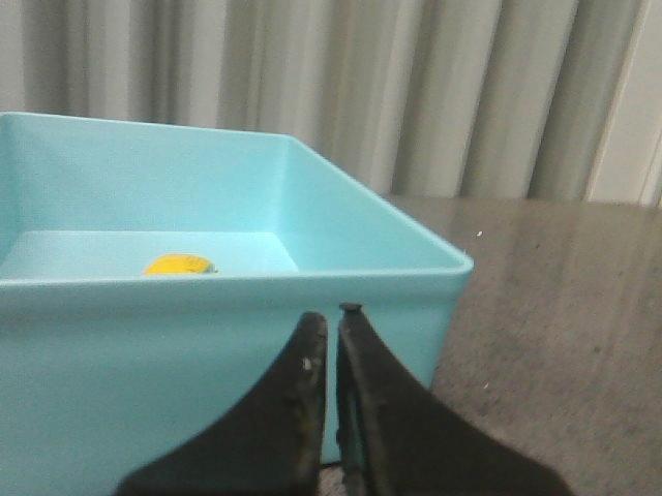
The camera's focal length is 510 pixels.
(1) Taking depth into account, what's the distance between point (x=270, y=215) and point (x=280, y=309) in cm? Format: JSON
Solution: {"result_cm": 29.5}
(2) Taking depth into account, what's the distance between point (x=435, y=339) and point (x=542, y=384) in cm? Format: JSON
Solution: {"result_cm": 16.3}
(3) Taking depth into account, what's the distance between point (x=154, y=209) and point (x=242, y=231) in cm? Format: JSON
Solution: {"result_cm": 7.9}
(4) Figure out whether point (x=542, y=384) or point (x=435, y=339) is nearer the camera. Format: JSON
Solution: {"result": "point (x=435, y=339)"}
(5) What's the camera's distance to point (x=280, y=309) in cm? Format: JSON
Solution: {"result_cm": 18.1}
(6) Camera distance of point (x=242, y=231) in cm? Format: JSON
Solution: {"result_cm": 47.0}
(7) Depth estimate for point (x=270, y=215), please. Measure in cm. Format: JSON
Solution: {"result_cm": 47.0}
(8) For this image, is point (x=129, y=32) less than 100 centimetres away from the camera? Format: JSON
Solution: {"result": true}
